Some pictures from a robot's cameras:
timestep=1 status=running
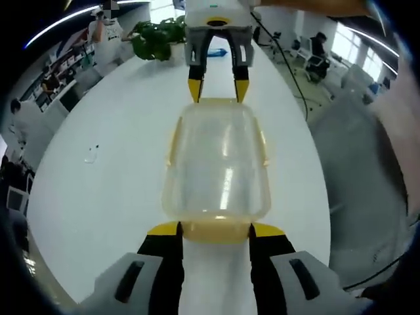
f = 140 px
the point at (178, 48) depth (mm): 499
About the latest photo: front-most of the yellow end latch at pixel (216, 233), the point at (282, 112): yellow end latch at pixel (216, 233)
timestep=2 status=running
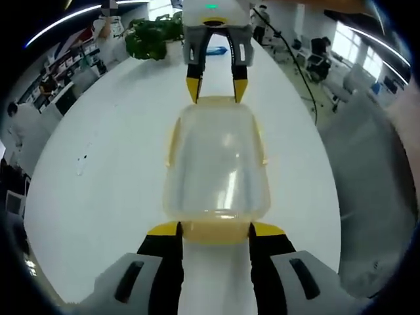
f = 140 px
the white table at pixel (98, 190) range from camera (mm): 203
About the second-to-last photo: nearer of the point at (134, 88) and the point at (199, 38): point at (199, 38)
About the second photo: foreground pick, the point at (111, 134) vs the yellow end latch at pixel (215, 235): yellow end latch at pixel (215, 235)
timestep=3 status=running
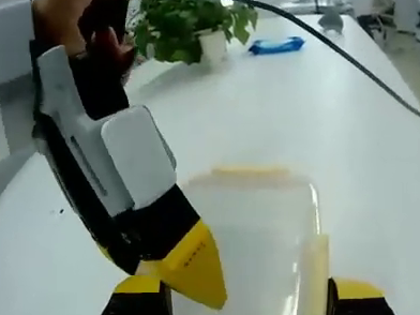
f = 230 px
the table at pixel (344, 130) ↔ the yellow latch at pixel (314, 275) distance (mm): 215
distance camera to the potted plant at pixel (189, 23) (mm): 529
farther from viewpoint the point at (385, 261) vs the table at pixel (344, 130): table at pixel (344, 130)
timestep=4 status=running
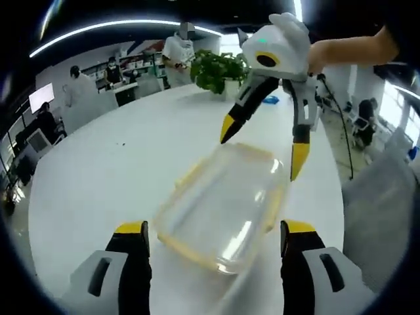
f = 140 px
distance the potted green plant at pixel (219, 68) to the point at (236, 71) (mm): 95
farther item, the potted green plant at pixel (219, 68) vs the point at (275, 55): potted green plant at pixel (219, 68)
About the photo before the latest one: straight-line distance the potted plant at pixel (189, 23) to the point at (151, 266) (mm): 600
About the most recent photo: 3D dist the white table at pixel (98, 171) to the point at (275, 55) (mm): 425
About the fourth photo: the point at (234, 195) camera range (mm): 206
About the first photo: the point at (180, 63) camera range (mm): 573
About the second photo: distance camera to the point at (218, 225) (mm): 113
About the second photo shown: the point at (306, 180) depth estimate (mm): 210
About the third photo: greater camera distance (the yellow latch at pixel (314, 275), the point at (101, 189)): yellow latch at pixel (314, 275)
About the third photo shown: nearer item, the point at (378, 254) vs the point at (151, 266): point at (151, 266)
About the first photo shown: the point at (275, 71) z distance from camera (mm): 529
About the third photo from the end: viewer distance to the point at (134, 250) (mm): 150
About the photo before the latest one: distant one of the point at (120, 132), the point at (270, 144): point at (270, 144)
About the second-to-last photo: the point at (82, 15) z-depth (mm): 80
